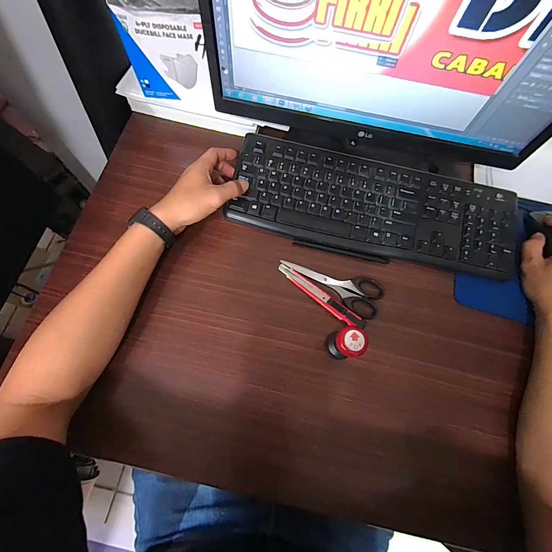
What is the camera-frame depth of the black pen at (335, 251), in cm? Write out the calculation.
Opposite edges: (292, 241), (390, 262)
True span across the line of sight ≈ 15.2 cm
Span in the image = sqrt((390 - 292)^2 + (262 - 241)^2) = 100 px
Focal length ≈ 280 px
Depth = focal length * true span / span in the image = 280 * 15.2 / 100 = 42.6 cm
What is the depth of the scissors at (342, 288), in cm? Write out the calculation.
Opposite edges: (285, 260), (373, 318)
True span across the line of sight ≈ 15.5 cm
Span in the image = sqrt((373 - 285)^2 + (318 - 260)^2) = 105 px
Depth = focal length * true span / span in the image = 280 * 15.5 / 105 = 41.3 cm
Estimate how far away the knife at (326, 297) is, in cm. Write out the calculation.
Opposite edges: (278, 266), (363, 329)
True span across the line of sight ≈ 14.9 cm
Span in the image = sqrt((363 - 278)^2 + (329 - 266)^2) = 106 px
Depth = focal length * true span / span in the image = 280 * 14.9 / 106 = 39.4 cm
